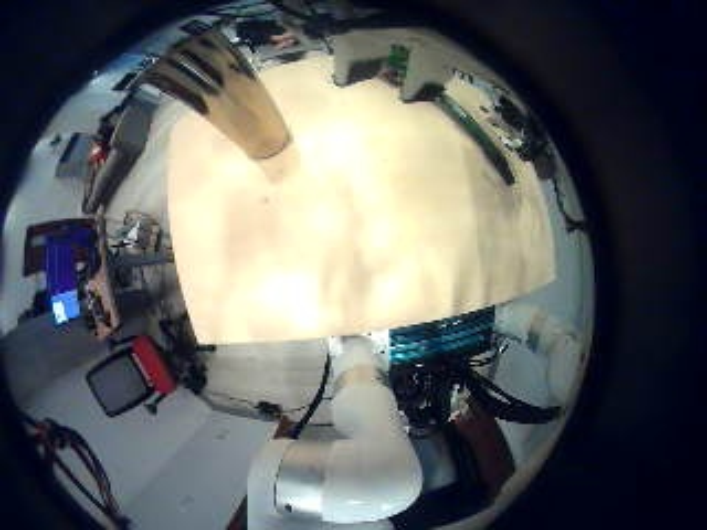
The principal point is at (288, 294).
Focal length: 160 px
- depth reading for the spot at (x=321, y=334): 13 inches
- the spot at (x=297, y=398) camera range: 54 inches
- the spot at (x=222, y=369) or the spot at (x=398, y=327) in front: the spot at (x=398, y=327)
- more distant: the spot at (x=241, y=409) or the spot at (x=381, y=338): the spot at (x=241, y=409)
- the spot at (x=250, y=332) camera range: 15 inches
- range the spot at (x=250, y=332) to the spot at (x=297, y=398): 53 inches
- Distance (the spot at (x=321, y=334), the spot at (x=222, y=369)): 63 inches
